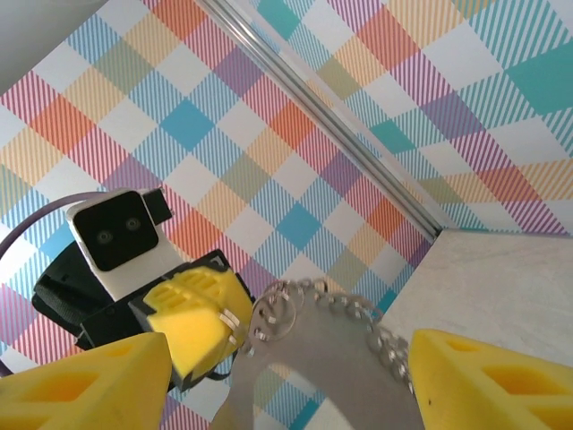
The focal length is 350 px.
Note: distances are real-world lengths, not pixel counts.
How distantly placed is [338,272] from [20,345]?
0.701m

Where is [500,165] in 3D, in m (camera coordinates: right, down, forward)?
(0.391, -0.091, 0.626)

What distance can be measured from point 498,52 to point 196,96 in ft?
1.905

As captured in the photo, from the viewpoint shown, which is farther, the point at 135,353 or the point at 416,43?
the point at 416,43

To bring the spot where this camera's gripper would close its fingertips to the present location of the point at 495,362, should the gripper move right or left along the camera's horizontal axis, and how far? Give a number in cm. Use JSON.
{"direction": "right", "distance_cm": 4.2}

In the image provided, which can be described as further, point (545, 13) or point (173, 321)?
point (545, 13)

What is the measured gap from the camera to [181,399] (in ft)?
2.539

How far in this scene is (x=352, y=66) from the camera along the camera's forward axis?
0.680 meters

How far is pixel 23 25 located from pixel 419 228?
103.8cm

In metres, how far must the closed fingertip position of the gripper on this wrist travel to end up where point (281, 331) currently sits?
0.080

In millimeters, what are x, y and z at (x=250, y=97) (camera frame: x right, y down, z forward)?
(-75, -279, 824)

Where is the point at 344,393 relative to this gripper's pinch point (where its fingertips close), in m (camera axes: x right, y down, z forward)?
(0.027, 0.048, 0.070)

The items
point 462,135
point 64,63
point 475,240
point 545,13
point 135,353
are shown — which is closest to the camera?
point 135,353

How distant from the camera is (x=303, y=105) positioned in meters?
0.858

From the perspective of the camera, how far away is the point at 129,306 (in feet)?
0.640

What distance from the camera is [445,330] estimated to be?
69.0 centimetres

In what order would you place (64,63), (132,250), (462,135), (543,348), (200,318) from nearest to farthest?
1. (200,318)
2. (132,250)
3. (543,348)
4. (462,135)
5. (64,63)

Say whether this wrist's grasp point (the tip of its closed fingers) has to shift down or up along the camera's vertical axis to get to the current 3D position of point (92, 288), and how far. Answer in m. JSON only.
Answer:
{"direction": "down", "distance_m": 0.020}

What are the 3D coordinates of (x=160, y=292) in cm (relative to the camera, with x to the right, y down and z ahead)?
(-6.7, 4.2, 19.2)

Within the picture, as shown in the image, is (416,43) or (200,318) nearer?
(200,318)

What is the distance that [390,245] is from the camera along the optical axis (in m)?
0.944

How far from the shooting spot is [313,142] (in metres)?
0.874

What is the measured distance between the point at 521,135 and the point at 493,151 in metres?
0.067

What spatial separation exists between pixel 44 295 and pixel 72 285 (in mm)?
27

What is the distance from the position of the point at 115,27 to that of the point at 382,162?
2.226ft

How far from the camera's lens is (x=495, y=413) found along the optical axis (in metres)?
0.057

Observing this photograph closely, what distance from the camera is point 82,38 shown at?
0.715 meters
